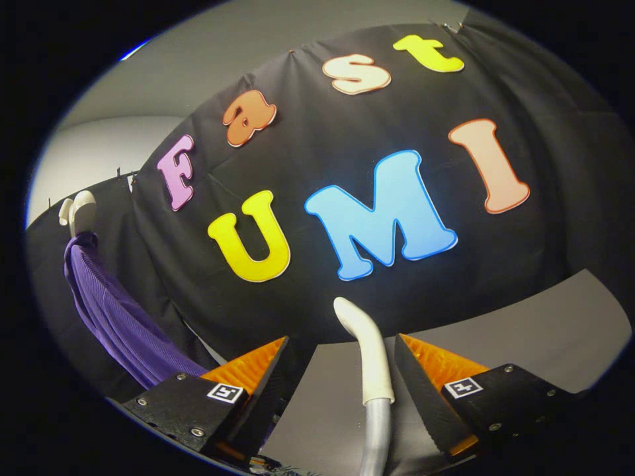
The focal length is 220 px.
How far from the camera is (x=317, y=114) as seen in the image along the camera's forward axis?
1.742 feet

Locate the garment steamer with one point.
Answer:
[368, 360]

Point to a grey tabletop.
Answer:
[545,330]

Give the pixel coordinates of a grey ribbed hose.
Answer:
(376, 439)

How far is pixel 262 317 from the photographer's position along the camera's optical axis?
737mm

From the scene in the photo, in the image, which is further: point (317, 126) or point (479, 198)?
point (317, 126)

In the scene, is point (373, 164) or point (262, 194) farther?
point (262, 194)

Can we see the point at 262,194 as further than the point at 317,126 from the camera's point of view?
Yes

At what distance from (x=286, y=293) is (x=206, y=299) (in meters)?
0.388

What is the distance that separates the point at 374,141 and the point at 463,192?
0.272 meters

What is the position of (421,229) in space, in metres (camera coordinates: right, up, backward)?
(0.262, 0.026, -0.503)

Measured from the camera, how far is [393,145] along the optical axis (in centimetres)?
48.0

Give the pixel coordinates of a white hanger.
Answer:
(79,210)

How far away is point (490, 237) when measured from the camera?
0.437 m

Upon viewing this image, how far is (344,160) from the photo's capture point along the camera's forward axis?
537 millimetres

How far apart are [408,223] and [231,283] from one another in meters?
0.644

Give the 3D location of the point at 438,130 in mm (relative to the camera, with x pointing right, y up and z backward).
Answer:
(297, 322, -424)

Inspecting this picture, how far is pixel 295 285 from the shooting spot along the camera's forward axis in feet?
2.198

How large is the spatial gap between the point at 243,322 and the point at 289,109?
2.892 ft

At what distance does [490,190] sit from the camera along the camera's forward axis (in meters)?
0.411

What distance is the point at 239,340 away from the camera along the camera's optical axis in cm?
79.1
